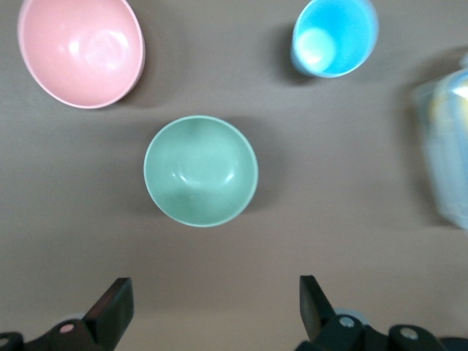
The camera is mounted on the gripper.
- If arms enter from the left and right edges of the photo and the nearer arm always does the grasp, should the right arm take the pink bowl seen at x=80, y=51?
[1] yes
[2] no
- [2]
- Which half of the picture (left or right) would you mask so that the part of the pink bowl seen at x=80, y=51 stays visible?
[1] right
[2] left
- [1]
